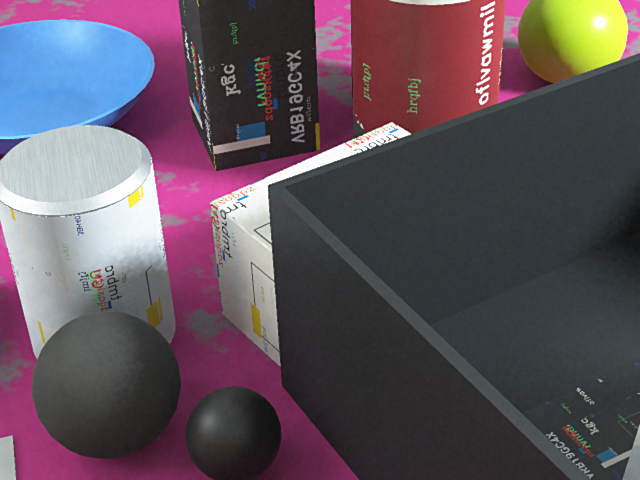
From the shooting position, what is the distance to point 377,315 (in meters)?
0.422

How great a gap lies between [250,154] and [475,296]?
0.194 metres

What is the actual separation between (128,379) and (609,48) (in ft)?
1.397

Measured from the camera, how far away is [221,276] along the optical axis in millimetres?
572

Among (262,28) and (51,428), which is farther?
(262,28)

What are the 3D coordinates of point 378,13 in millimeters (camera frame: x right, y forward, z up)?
(32, 606, 124)

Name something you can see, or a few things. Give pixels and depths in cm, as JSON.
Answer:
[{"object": "can", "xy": [84, 229], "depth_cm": 49.3}]

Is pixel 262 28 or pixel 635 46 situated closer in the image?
pixel 262 28

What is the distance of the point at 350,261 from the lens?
43.1 centimetres

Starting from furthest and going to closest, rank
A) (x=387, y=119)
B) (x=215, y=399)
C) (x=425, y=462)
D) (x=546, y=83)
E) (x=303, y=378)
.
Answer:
(x=546, y=83) → (x=387, y=119) → (x=303, y=378) → (x=215, y=399) → (x=425, y=462)

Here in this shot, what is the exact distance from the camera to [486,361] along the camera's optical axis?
55.2 cm

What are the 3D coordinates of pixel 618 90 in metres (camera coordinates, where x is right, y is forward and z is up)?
(0.151, 0.558, 0.076)

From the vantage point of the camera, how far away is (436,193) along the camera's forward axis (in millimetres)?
526

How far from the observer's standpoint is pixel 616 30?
738mm

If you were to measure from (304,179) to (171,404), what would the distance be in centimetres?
11.7

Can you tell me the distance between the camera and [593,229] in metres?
0.608

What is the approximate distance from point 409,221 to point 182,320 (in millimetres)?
142

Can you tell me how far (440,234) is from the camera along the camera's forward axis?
0.543 m
